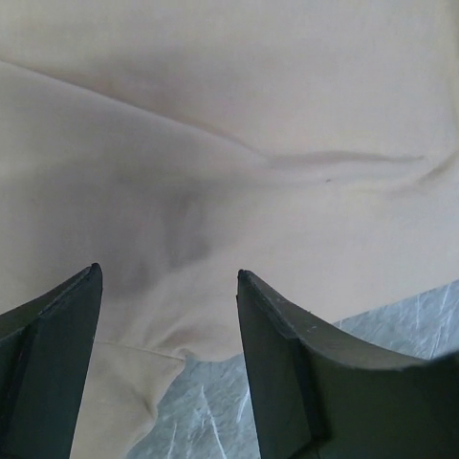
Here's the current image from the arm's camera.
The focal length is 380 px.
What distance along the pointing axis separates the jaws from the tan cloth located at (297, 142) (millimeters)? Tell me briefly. I'd say 87 mm.
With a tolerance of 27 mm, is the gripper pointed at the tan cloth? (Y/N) N
